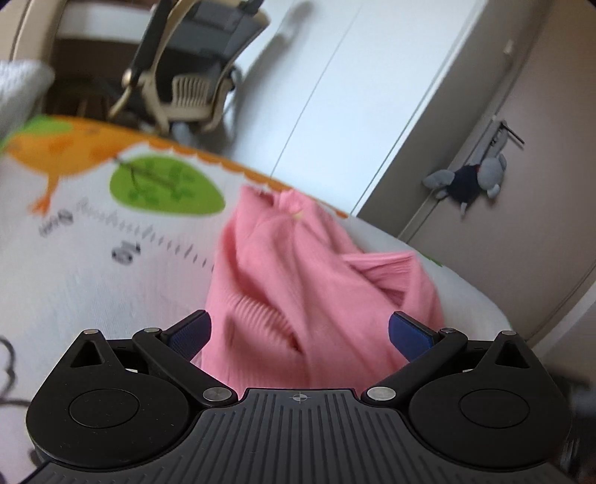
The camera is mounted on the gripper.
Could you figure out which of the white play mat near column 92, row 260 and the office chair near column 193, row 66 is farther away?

office chair

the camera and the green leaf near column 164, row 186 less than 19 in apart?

Yep

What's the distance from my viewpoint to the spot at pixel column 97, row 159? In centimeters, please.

30

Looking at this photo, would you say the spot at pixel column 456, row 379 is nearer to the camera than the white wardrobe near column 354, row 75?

Yep

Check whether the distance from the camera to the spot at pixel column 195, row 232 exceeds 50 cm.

Nope

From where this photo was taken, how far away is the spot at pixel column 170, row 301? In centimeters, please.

21

